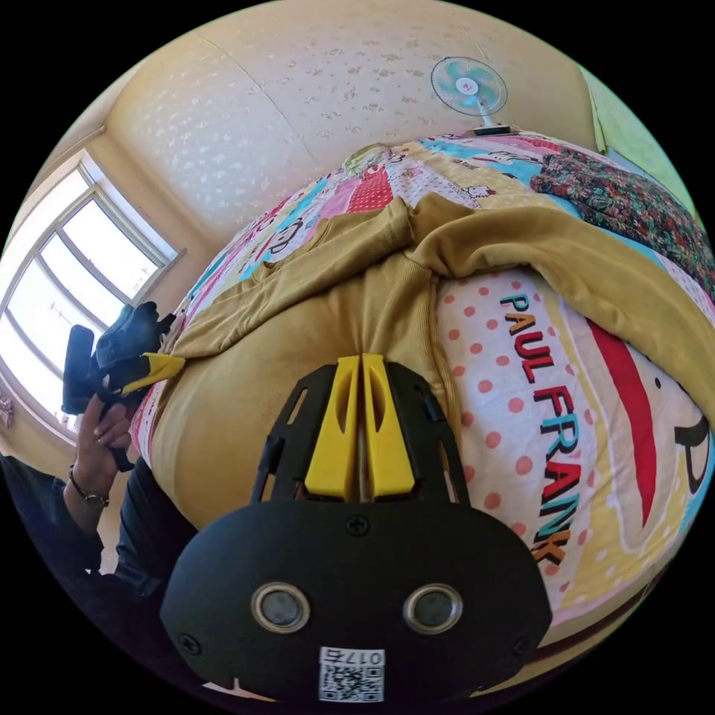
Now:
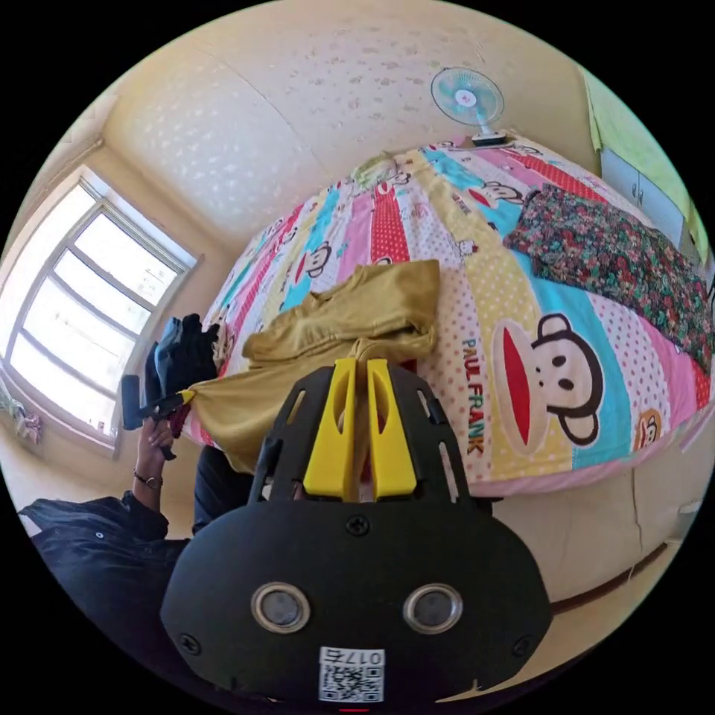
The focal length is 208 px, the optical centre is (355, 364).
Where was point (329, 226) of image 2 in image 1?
[308, 206]
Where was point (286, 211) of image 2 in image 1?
[272, 204]
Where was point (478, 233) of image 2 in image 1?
[492, 180]
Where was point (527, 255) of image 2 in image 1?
[567, 198]
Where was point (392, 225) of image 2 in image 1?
[378, 187]
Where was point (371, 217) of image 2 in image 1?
[354, 189]
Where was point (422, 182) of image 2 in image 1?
[418, 158]
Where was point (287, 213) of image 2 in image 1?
[273, 206]
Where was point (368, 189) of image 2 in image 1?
[357, 173]
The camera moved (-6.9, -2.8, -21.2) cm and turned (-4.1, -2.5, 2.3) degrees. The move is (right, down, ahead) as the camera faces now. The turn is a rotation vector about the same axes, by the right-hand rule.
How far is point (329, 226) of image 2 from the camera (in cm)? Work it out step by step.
Same point in image 1: (308, 206)
Lens distortion: too large to triangulate
Depth ≈ 88.0 cm
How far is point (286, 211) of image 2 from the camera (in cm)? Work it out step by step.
Same point in image 1: (272, 204)
Lens distortion: too large to triangulate
Depth ≈ 148.9 cm
